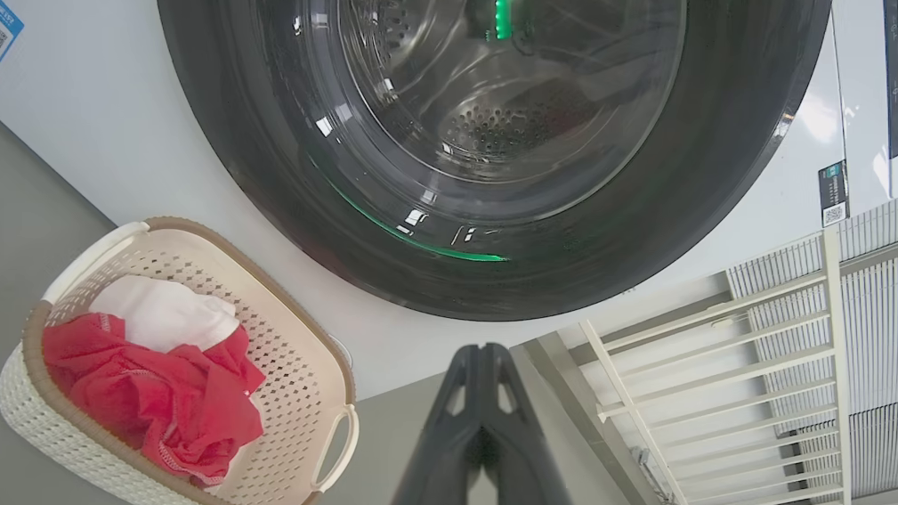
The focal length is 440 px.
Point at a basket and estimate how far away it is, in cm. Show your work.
Position in the image: (162, 248)
Edges: (112, 493), (270, 278)
Apparent size = √((270 - 112)² + (493 - 278)²) = 267 px
Actual size ≈ 24.0 cm
Depth = focal length × actual size / apparent size = 440 × 24.0 / 267 = 39.6 cm
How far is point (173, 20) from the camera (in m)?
0.318
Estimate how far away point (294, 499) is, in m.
0.426
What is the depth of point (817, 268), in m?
1.399
